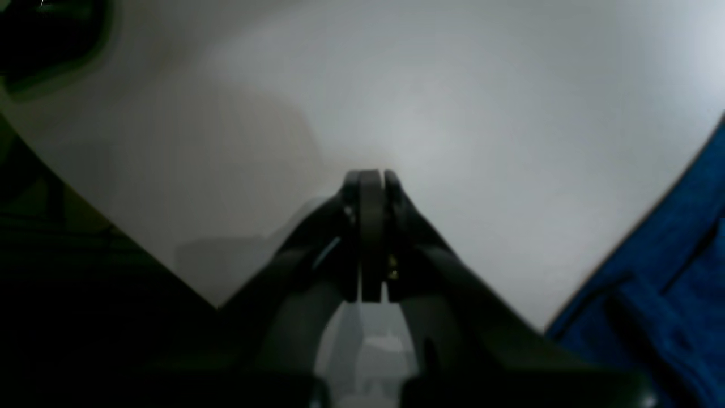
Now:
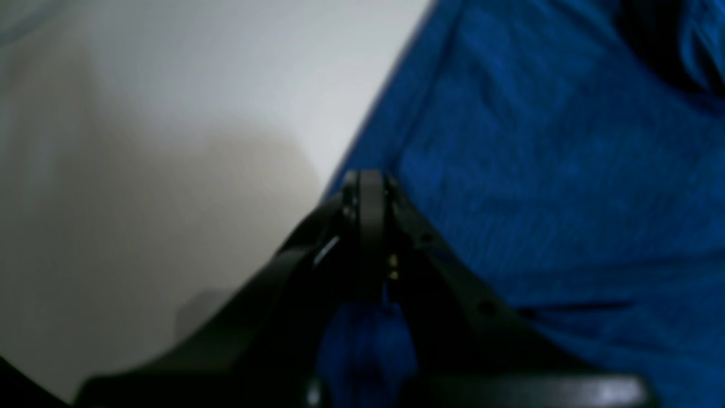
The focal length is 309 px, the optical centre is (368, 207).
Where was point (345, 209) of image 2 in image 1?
on the gripper
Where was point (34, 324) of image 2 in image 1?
[249, 272]
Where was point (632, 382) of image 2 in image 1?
on the gripper
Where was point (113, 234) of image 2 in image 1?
hidden
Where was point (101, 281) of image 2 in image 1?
hidden
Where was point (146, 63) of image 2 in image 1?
[409, 43]
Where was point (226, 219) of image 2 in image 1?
[477, 231]
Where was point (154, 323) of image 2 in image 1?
[378, 312]
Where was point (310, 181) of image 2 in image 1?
[581, 219]
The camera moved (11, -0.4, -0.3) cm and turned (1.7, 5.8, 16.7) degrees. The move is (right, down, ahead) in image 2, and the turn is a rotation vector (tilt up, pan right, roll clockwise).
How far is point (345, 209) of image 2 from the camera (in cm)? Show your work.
Same point in image 1: it moves with the camera, so can't triangulate
Depth by eye: about 9.5 cm
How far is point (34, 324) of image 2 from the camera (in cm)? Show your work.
Same point in image 1: (249, 272)
Lens distortion: too large to triangulate
Depth by eye: about 15.8 cm
